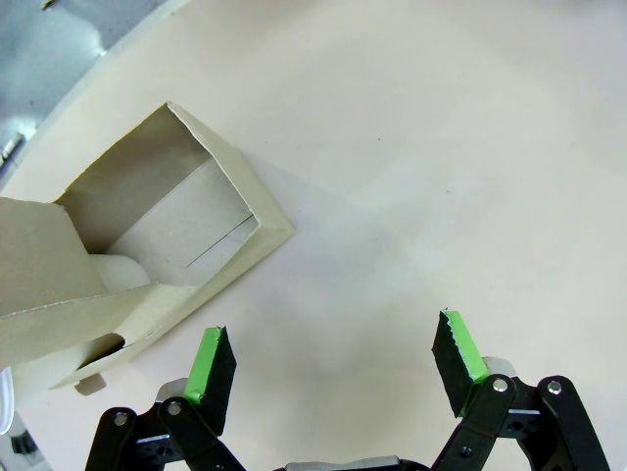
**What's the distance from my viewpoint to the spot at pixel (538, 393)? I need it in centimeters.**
about 8.3 centimeters

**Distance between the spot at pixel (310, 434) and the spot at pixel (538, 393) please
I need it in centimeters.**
about 19.1 centimeters

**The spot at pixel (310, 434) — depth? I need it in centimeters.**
about 23.4 centimeters

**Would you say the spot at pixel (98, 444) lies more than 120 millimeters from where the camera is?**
no

